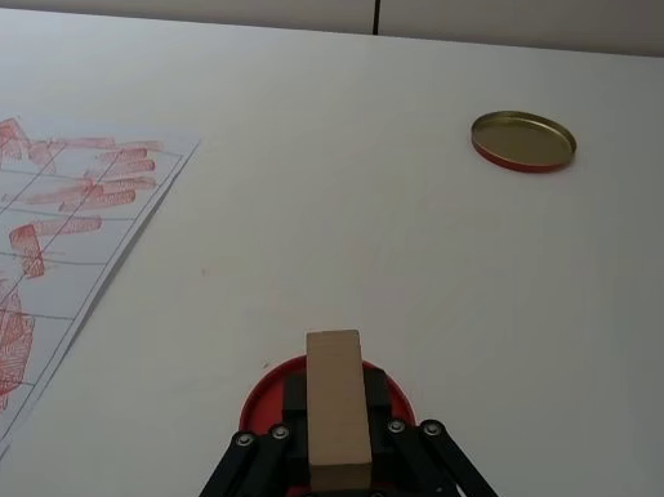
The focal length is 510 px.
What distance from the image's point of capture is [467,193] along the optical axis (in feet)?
0.960

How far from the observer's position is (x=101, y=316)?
22.3 cm

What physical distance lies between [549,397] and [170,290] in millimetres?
170

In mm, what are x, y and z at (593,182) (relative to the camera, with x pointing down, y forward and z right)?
(-39, 304, 155)

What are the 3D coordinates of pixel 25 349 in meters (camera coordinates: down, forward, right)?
(0.043, 0.209, -0.129)

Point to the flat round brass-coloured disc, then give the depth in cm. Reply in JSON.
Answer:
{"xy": [524, 139], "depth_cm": 32.9}

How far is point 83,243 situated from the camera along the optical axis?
0.832 ft

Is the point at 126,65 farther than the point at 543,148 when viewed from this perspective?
Yes

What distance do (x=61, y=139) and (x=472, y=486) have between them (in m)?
0.311

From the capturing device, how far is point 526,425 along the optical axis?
194 millimetres

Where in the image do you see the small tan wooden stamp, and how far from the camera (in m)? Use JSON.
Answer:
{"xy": [337, 377], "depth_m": 0.157}

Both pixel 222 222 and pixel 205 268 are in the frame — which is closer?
pixel 205 268

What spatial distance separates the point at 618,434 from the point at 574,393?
0.067 ft

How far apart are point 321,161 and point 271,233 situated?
0.228 feet

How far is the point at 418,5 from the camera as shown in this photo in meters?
0.434

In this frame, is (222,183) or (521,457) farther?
(222,183)

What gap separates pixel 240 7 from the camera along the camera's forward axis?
1.492 ft

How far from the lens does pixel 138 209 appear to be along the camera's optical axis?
0.273 metres

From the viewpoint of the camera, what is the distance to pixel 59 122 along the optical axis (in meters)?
0.334
